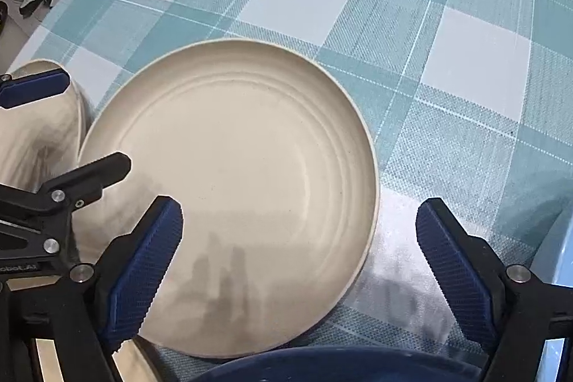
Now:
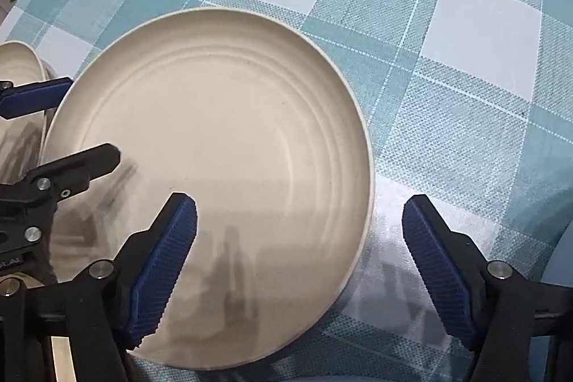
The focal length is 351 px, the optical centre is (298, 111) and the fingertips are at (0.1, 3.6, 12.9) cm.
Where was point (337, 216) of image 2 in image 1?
[346, 223]
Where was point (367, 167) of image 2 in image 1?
[373, 180]
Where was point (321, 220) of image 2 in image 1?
[333, 226]
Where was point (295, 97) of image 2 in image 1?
[310, 119]
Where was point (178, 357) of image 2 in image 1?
[191, 347]
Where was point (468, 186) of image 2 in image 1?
[462, 197]
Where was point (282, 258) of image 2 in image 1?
[294, 259]
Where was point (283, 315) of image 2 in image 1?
[292, 310]
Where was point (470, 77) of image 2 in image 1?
[465, 101]
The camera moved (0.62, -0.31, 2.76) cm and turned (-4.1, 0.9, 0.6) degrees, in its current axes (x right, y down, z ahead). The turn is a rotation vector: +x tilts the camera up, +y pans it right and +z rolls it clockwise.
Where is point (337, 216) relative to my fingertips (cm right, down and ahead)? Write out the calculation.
Match in image 1: (346, 223)
Lens distortion: too large to triangulate
Depth by eye: about 15.9 cm
Right of the camera = (x - centre x) * depth / focal length = (337 - 298) * 15.9 / 351 = 1.8 cm
Down from the camera = (y - centre y) * depth / focal length = (216 - 111) * 15.9 / 351 = 4.8 cm
From the fingertips = (right, down, depth) - fingertips = (1.8, 4.8, 15.9) - (0.1, 3.6, 12.9) = (1.7, 1.2, 3.0) cm
Between the fingers? no
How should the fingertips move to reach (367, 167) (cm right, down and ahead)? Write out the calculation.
Match in image 1: (373, 180)
Lens distortion: too large to triangulate
Depth by eye: about 15.1 cm
Right of the camera = (x - centre x) * depth / focal length = (367 - 298) * 15.1 / 351 = 3.0 cm
Down from the camera = (y - centre y) * depth / focal length = (167 - 111) * 15.1 / 351 = 2.4 cm
From the fingertips = (right, down, depth) - fingertips = (3.0, 2.4, 15.1) - (0.1, 3.6, 12.9) = (2.9, -1.2, 2.2) cm
Between the fingers? no
